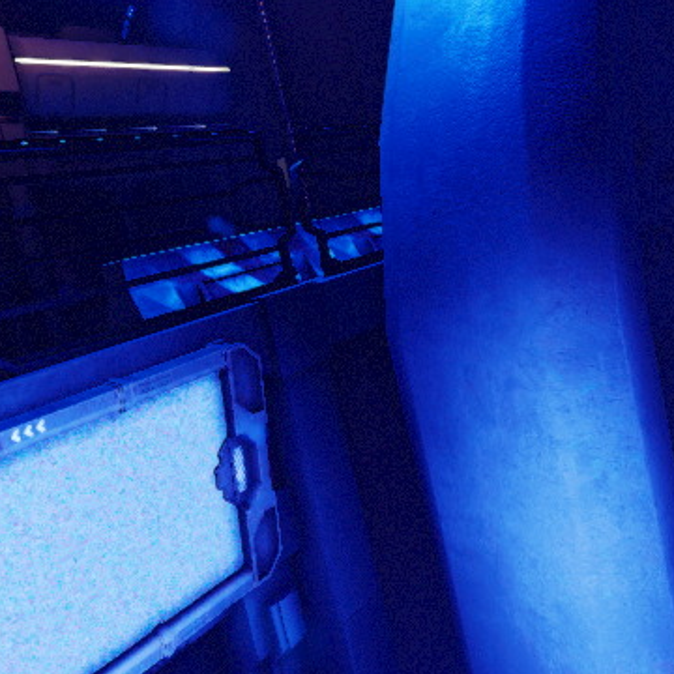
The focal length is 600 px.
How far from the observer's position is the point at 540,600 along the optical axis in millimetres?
4124

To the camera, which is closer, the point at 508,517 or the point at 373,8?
the point at 508,517

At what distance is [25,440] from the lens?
248cm

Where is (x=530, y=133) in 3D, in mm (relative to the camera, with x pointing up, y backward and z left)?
(1203, -3735, -1091)

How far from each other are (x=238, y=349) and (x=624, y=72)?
3.06 m

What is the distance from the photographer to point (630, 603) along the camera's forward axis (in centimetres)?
395

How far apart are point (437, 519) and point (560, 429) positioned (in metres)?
1.21

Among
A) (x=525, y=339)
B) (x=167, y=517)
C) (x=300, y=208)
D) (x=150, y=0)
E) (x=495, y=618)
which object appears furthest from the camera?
(x=150, y=0)

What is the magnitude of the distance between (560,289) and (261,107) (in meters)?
8.78

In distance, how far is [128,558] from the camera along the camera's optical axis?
309cm

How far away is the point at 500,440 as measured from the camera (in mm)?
3976

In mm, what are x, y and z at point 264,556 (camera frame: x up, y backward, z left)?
(-1426, -3929, 505)

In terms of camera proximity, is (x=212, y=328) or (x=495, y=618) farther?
(x=495, y=618)

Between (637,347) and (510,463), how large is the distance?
1.00 metres

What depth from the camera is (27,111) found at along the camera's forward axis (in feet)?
26.7

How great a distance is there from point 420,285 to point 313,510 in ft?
5.95

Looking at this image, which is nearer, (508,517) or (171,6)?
(508,517)

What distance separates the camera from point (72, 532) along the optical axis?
2802 mm

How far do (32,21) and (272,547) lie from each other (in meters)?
9.86

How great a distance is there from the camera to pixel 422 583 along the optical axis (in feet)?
19.7

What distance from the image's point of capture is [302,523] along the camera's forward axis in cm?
462

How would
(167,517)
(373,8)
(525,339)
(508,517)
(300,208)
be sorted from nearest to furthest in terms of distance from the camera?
(167,517) → (525,339) → (508,517) → (300,208) → (373,8)

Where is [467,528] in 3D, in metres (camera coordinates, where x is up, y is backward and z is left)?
(-1.28, -4.30, -0.82)
